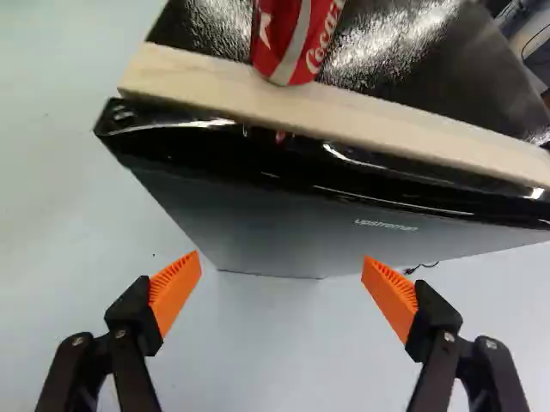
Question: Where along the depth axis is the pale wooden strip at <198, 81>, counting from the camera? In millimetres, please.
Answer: 142 millimeters or so.

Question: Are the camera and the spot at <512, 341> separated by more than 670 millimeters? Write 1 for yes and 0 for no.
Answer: 1

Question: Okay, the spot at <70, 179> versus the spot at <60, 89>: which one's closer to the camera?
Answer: That would be the spot at <70, 179>.

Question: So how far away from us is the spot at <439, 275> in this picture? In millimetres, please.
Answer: Roughly 1070 millimeters from the viewpoint.

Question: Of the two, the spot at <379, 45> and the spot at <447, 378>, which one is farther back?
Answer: Looks like the spot at <379, 45>.

